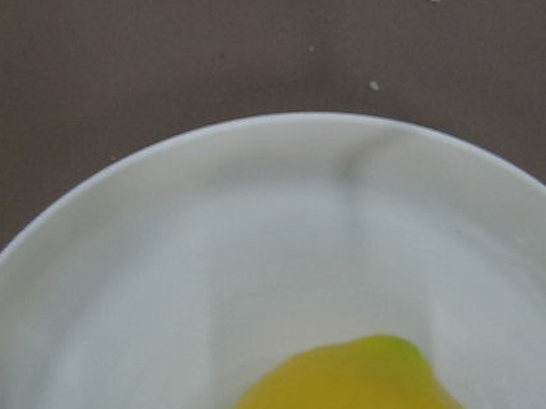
Query: Please report the distance between the lens and point 210,79.
Result: 15.4 centimeters
Query: Can you measure point 134,370 to point 247,87?
Result: 7.7 centimeters
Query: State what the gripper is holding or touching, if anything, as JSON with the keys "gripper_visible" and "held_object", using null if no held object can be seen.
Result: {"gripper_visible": false, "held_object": null}
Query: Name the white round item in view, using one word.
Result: Plate
Query: What's the distance to point 247,87 from the camera position?
Result: 15.4 centimeters
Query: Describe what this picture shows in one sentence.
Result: A rounded yellow object with a greenish tip, resembling a lemon, sits in a white round dish on a brownish surface dotted with a few small pale specks.
Query: How much distance lies between the plate at 109,291 and point 230,64, point to point?
Result: 6.4 centimeters
